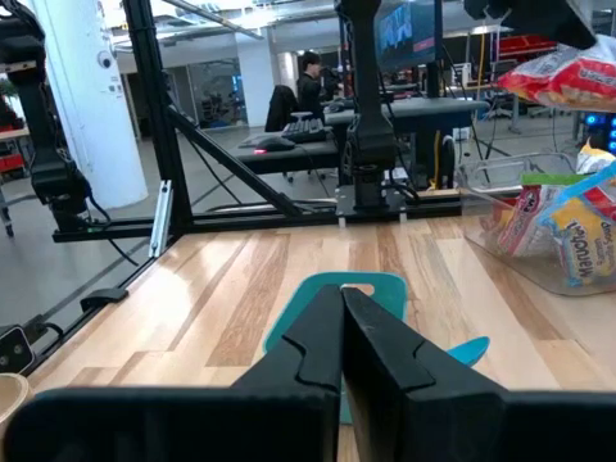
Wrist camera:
<question>Where along the depth axis is the spot at 259,294, counting from the camera?
A) 79.1 centimetres
B) 36.3 centimetres
C) 53.6 centimetres</question>
<answer>C</answer>
<question>how far away is the spot at 122,194 from the camera in this shot
A) 574.7 centimetres
B) 368.6 centimetres</question>
<answer>B</answer>
<question>Estimate depth: the spot at 329,334.
A) 4.5 centimetres
B) 7.5 centimetres</question>
<answer>B</answer>
<question>Is the gap between the camera and the spot at 245,289 smaller than 29 centimetres?
A) No
B) Yes</question>
<answer>A</answer>
<question>Is the spot at 322,40 more in the foreground than the spot at 401,205?
A) No
B) Yes</question>
<answer>A</answer>
<question>What's the camera depth reading for the spot at 211,119?
A) 287.1 centimetres
B) 485.3 centimetres
C) 1386.6 centimetres
D) 820.3 centimetres</question>
<answer>B</answer>
